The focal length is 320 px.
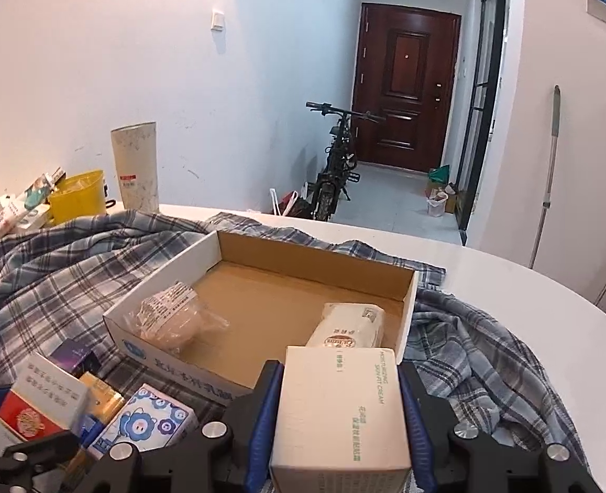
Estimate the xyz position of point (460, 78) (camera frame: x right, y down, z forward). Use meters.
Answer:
(1.687, -1.955, 2.971)

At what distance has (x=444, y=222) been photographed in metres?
2.530

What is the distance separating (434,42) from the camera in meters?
3.107

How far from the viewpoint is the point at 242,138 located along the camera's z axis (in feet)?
5.318

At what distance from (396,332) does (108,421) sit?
25.3 cm

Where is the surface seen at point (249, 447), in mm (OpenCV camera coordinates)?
(-15, 49, 69)

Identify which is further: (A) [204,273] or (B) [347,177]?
(B) [347,177]

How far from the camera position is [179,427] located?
6.84 inches

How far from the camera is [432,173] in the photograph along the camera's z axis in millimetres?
3040

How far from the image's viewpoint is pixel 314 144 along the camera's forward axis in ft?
9.153

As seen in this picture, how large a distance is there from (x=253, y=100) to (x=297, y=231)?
142.1 cm

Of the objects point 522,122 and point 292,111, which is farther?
point 292,111

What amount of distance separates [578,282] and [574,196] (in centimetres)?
47.8

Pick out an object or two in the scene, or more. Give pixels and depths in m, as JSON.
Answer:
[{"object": "white cream box", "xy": [342, 419], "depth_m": 0.086}]

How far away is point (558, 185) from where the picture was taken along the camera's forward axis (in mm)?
1103

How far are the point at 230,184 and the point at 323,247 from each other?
4.167 feet

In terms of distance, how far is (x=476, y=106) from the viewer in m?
2.273

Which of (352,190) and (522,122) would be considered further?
(352,190)
